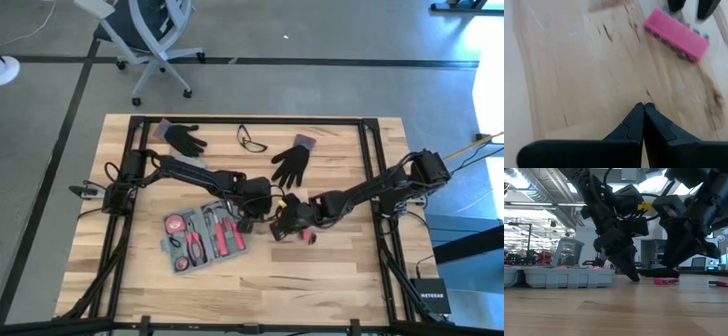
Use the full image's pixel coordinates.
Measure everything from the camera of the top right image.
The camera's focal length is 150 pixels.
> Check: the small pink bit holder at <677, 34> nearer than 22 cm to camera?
yes
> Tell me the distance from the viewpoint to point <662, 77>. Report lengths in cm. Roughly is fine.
11 cm
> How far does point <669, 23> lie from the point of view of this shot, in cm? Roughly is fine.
11 cm
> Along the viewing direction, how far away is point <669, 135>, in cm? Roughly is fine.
6 cm
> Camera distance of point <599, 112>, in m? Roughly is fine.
0.10 m
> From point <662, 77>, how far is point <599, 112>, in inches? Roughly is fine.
2 in
